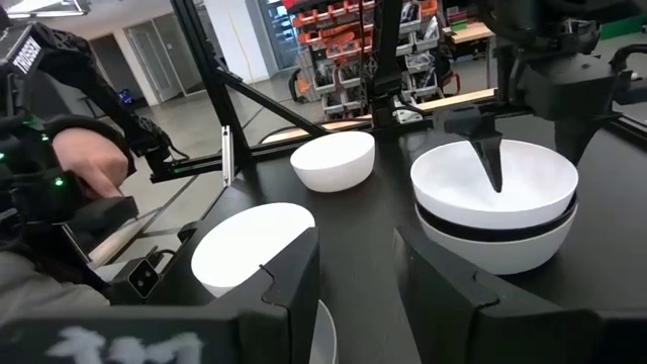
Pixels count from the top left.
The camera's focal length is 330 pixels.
How far is the white bowl located at <526, 177> from the end of the gripper fingers? [cm] Round it. Leave out the unit. 32
